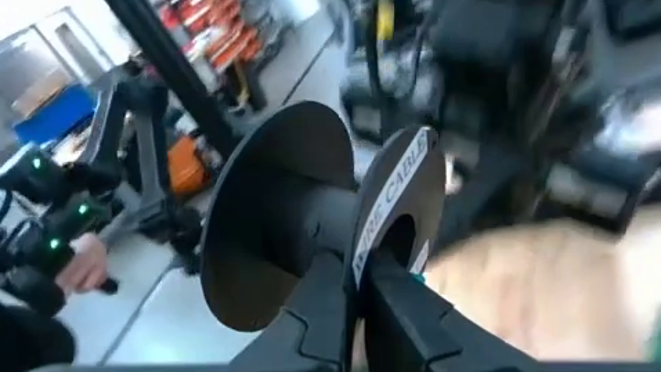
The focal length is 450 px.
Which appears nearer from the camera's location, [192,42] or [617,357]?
[617,357]

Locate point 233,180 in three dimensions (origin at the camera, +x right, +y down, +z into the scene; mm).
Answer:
(-27, -1, 119)

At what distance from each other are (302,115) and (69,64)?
509.2cm

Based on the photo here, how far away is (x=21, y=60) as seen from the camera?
404.6 centimetres

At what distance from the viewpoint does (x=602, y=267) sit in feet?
1.505

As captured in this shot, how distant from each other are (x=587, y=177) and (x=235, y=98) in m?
4.144

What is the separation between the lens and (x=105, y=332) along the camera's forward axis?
2483 millimetres

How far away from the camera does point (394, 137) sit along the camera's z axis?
10.4 centimetres

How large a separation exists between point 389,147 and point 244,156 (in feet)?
0.136

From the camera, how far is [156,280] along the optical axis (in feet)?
8.883

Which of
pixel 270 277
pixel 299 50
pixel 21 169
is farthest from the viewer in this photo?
pixel 299 50

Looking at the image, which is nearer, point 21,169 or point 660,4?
point 21,169

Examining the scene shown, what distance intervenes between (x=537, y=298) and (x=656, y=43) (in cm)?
237.9

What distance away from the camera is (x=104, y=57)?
4535 mm

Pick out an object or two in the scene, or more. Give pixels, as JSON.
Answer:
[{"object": "black cable spool", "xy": [306, 208]}]

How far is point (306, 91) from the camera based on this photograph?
13.302 feet

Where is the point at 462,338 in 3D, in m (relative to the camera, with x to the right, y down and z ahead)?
(0.019, 0.022, 0.065)

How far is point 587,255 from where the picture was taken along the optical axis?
47.8 cm
